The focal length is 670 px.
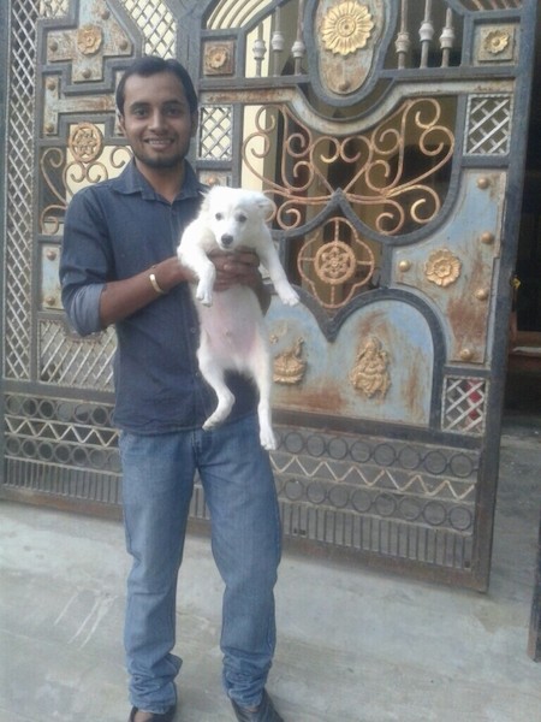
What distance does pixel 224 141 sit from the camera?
133 inches

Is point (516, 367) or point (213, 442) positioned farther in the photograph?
point (516, 367)

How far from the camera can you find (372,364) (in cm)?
325

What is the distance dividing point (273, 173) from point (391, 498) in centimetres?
177

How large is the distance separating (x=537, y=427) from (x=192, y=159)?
424 centimetres

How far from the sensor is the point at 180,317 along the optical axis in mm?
2090

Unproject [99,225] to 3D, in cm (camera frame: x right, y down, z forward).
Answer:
(-51, -41, 202)

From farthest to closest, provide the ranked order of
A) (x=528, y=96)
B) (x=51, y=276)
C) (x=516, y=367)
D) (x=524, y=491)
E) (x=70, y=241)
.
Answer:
(x=516, y=367) > (x=524, y=491) > (x=51, y=276) > (x=528, y=96) > (x=70, y=241)

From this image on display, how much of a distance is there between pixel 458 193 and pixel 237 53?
1274 mm

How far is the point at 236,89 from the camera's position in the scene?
330 cm

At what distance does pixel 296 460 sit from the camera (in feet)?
11.2

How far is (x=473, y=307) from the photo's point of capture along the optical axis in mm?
3051

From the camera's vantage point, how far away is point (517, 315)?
928cm

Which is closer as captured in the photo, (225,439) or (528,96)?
(225,439)

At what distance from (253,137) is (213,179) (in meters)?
0.29

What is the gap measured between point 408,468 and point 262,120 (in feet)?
6.08

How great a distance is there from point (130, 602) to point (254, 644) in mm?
421

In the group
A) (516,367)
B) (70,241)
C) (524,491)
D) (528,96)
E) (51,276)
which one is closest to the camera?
(70,241)

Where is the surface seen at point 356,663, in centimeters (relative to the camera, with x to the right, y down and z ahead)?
(34, 119, 264)

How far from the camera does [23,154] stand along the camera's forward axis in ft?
12.2

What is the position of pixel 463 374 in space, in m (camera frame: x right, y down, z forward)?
(0.88, 0.06, 3.09)

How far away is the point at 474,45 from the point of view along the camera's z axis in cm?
292

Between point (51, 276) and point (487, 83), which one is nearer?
point (487, 83)
